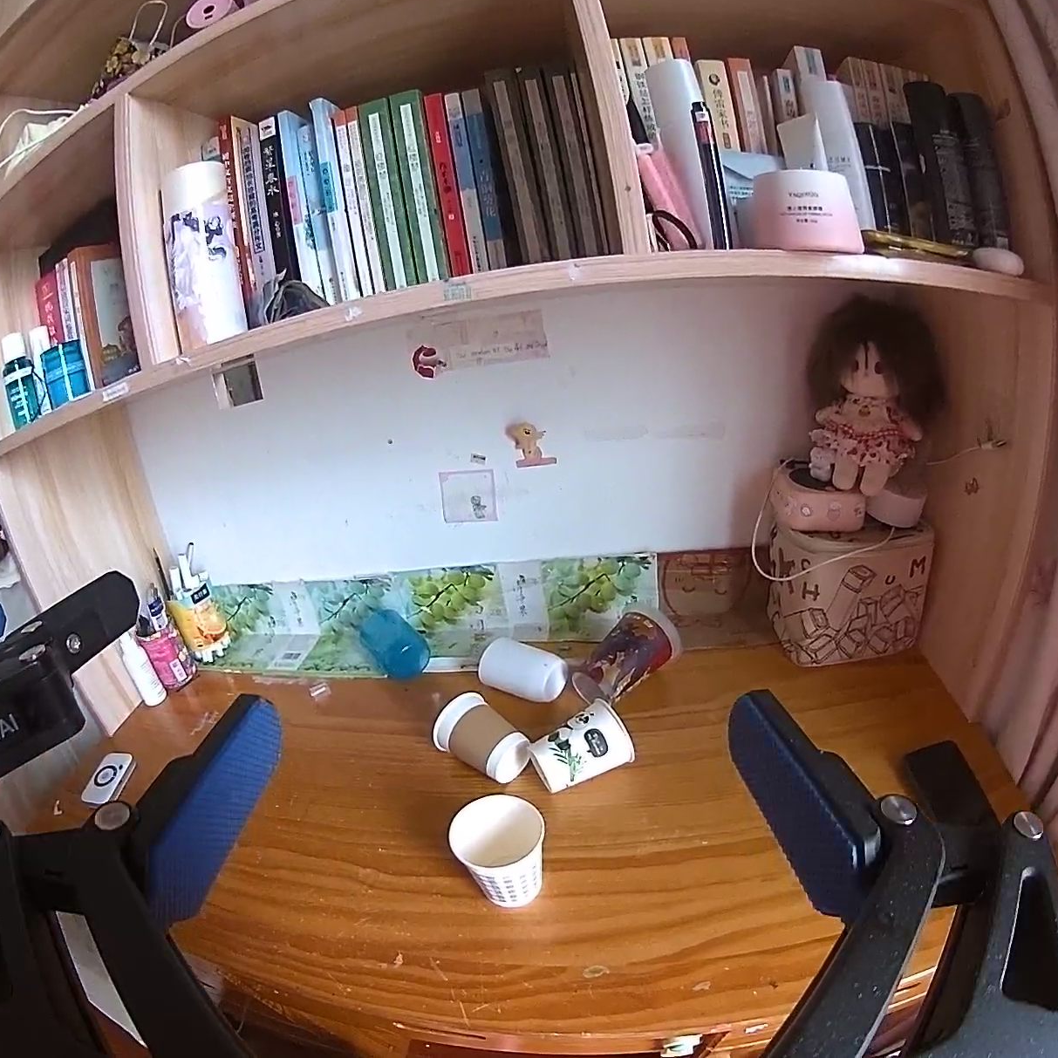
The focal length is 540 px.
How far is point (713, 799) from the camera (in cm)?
43.3
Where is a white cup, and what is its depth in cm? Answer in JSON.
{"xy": [510, 665], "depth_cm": 60.1}
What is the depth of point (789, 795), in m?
0.080
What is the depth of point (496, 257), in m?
0.434
